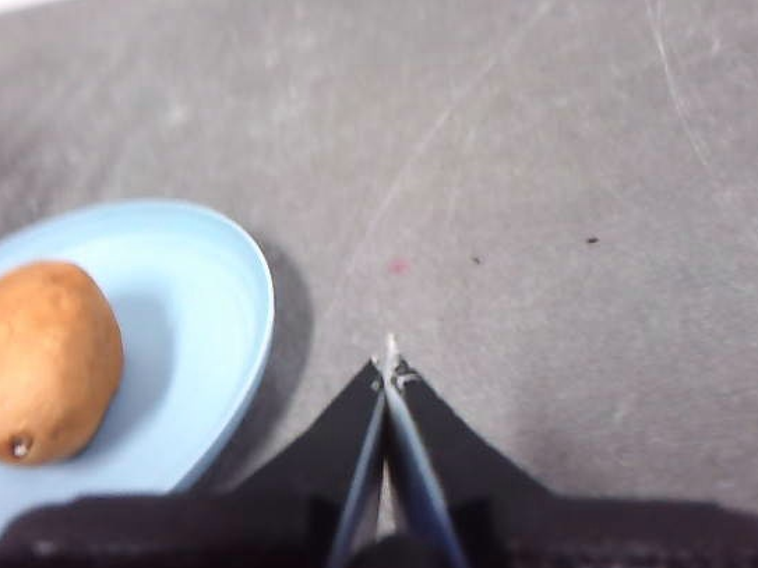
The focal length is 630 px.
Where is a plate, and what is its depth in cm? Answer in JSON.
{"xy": [179, 271], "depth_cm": 31.7}
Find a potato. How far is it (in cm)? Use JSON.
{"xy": [34, 373], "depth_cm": 21.5}
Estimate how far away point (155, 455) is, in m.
0.24
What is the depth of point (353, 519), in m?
0.09
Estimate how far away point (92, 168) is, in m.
0.42
